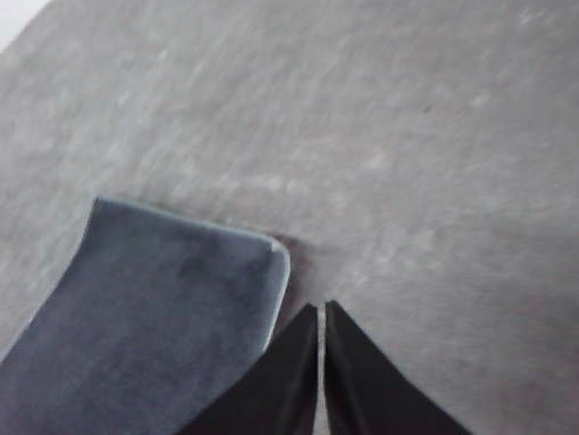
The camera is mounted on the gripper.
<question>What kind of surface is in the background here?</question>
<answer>It is a flat, grey surface with a mottled, streaky look.</answer>
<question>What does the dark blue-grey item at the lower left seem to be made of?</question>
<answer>It seems to be made of soft fabric.</answer>
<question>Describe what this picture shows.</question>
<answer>A dark blue-grey cloth lies on a mottled grey surface, with the dark tips of a gripper at the bottom edge.</answer>
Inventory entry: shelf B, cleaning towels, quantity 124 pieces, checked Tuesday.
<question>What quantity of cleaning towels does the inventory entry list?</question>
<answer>124 pieces</answer>
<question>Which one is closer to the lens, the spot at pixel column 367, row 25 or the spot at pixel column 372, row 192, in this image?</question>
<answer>the spot at pixel column 372, row 192</answer>
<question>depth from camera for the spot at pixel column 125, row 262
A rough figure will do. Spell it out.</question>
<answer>four hundred fifty-one millimetres</answer>
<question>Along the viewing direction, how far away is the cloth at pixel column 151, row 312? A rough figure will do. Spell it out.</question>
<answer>four hundred seven millimetres</answer>
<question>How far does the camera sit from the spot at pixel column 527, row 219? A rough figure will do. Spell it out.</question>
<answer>three hundred seven millimetres</answer>
